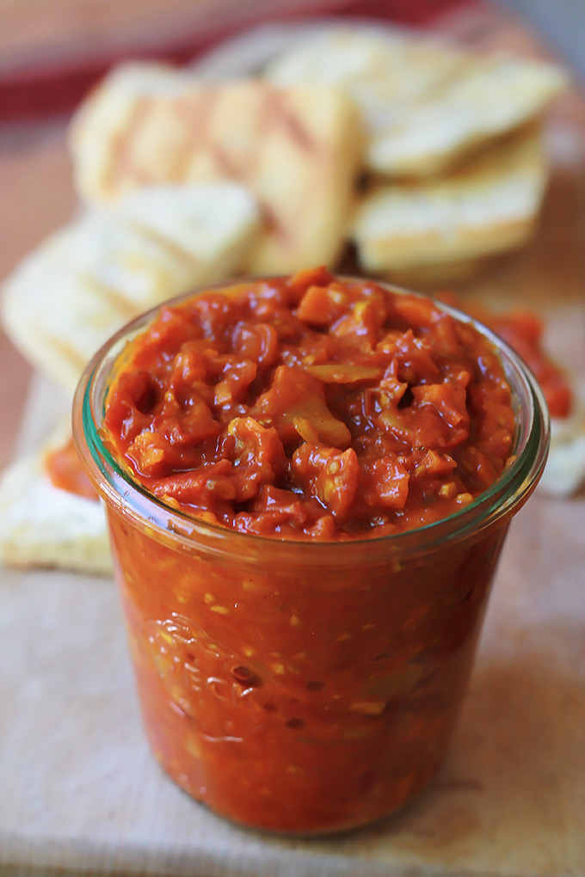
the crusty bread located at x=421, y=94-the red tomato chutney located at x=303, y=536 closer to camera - the red tomato chutney
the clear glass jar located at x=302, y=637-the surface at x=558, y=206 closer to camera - the clear glass jar located at x=302, y=637
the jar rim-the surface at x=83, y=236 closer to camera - the jar rim
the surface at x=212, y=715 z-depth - 11 inches
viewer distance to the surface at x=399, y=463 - 10 inches
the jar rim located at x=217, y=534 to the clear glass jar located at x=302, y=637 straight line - 1 inch
